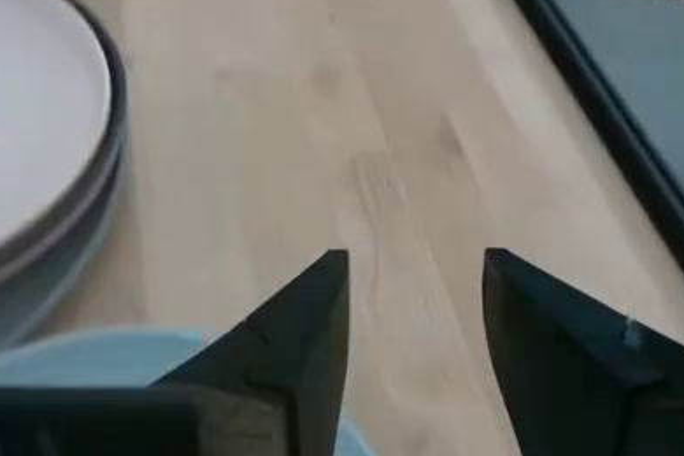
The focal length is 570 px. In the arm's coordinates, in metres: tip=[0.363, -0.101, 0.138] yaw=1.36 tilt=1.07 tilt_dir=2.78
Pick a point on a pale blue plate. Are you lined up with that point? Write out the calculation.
Pale blue plate: at (116, 356)
Going straight down, the gripper lands at: (287, 449)
Gap right in the picture ≈ -0.067 m
Gap up in the picture ≈ 0.022 m
Picture right, in the arm's axes = (cos(yaw), sin(yaw)) = (cos(1.36), sin(1.36)) = (0.209, 0.978)
Picture up, in the arm's axes = (-sin(yaw), cos(yaw)) = (-0.978, 0.209)
Move = gap right × picture right + gap up × picture up = -0.067 × (0.209, 0.978) + 0.022 × (-0.978, 0.209) = (-0.036, -0.061) m
Goal = tip + move = (0.363, -0.101) + (-0.036, -0.061) = (0.327, -0.162) m
Distance to move = √((-0.036)² + (-0.061)²) = 0.071 m
Lined up (within 0.02 m)? 0.071 ≥ 0.02, so no
